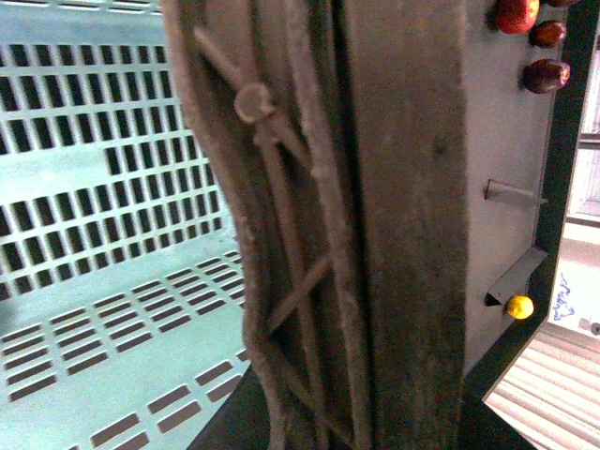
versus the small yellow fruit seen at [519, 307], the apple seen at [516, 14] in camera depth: closer
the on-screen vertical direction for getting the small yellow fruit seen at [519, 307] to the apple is up
